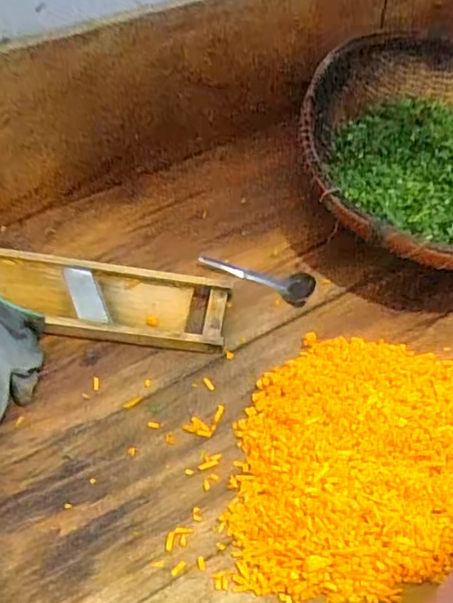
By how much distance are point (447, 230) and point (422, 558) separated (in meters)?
0.482

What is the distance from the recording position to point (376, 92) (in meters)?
0.986

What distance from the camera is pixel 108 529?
500mm

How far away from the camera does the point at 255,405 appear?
23.58 inches

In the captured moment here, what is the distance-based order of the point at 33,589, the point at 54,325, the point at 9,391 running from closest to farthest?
the point at 33,589 < the point at 9,391 < the point at 54,325

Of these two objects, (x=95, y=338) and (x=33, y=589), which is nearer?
(x=33, y=589)

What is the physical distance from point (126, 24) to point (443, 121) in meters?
0.496

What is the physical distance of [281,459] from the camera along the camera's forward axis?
51.9 cm

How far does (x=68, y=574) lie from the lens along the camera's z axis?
1.515 ft

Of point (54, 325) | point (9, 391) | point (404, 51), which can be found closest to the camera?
point (9, 391)

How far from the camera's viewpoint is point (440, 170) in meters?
0.875

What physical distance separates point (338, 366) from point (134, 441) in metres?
0.241

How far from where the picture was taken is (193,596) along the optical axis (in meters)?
0.443

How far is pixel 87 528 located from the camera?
502 mm

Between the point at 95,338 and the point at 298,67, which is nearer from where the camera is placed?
the point at 95,338

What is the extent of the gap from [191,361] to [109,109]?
1.140ft

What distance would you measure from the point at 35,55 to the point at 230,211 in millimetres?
285

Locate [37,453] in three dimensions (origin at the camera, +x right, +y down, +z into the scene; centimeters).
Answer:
(-19.8, 16.3, 56.8)

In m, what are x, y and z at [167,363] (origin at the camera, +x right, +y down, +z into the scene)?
(-0.068, 0.079, 0.656)

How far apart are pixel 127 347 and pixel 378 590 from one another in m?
0.399

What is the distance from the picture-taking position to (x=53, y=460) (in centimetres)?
56.3

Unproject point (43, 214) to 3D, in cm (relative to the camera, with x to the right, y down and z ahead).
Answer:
(-23.1, -9.5, 78.8)

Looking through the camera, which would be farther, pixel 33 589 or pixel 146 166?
pixel 146 166
